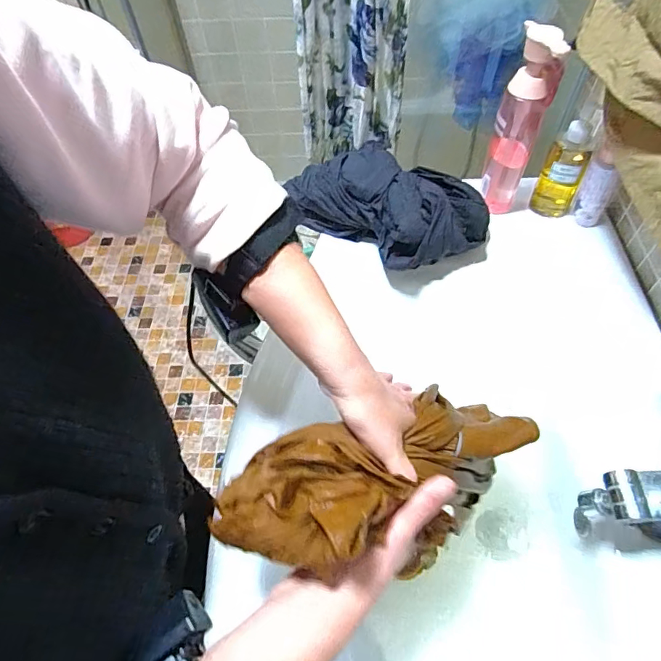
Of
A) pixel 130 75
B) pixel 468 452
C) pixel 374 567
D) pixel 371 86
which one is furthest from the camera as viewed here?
pixel 371 86

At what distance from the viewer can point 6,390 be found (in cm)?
21.1

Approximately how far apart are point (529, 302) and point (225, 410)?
1.116m

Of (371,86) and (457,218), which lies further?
(371,86)

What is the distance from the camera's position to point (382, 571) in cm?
33.0

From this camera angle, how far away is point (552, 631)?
1.644ft

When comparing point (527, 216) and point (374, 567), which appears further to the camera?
point (527, 216)

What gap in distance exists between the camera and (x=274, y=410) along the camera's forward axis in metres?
0.528

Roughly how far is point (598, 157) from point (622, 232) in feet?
0.384

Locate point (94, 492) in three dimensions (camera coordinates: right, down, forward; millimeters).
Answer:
(-131, 90, 264)

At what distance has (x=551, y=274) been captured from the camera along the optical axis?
0.681 metres

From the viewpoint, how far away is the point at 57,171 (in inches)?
9.47

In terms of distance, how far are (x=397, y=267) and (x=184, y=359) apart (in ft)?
4.154

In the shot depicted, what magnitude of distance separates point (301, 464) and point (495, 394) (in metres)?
0.394

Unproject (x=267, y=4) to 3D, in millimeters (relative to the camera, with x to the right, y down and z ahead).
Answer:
(-213, -1113, 1587)

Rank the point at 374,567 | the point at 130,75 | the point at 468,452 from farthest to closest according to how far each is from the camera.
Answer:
the point at 468,452
the point at 374,567
the point at 130,75

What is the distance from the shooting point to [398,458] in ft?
1.183

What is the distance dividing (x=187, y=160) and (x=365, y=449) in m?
0.245

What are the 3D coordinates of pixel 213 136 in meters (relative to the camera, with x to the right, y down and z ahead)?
(-0.086, -0.142, 0.343)

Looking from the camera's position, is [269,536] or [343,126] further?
[343,126]

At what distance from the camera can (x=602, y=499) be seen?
16.15 inches

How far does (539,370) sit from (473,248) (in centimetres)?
19.1

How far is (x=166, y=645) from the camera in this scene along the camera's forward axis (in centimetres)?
30.2
